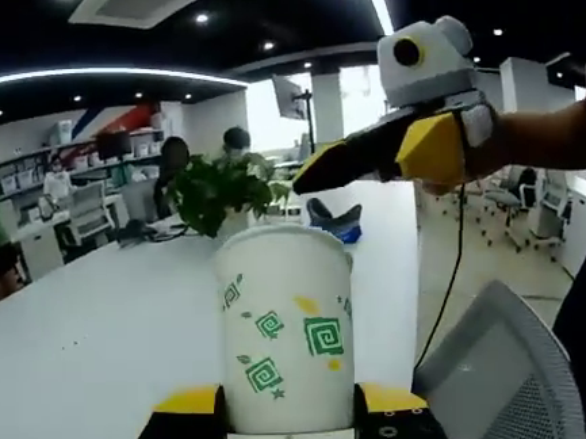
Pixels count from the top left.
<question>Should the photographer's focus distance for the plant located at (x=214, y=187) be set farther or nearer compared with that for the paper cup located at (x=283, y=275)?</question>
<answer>Farther</answer>
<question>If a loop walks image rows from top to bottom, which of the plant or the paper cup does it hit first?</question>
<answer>The plant</answer>
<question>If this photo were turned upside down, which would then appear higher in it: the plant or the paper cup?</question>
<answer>The paper cup</answer>
